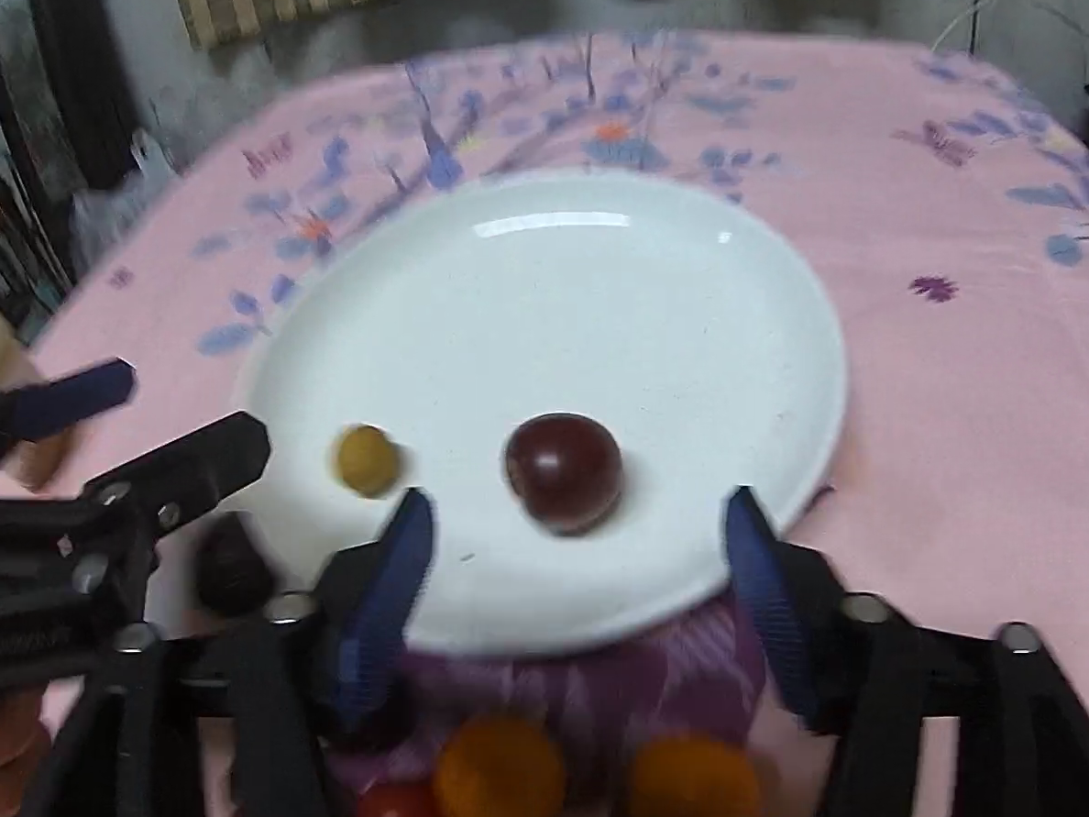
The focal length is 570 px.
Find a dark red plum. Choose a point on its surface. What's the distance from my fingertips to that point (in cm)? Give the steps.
Where the fingertips would meet: at (585, 510), depth ~ 12.9 cm
Dark red plum: at (565, 469), depth ~ 17.0 cm
Ahead = object depth - fingertip depth = 17.0 - 12.9 = 4.1 cm
Right of the fingertips ~ -0.6 cm
Down from the fingertips ~ -0.2 cm
Total distance = sqrt(ahead**2 + right**2 + down**2) = sqrt(4.1**2 + (-0.6)**2 + (-0.2)**2) = 4.1 cm
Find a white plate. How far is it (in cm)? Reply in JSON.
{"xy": [670, 299], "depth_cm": 26.1}
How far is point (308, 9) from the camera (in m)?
0.875
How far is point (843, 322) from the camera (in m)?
0.245
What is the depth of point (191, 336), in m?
0.308
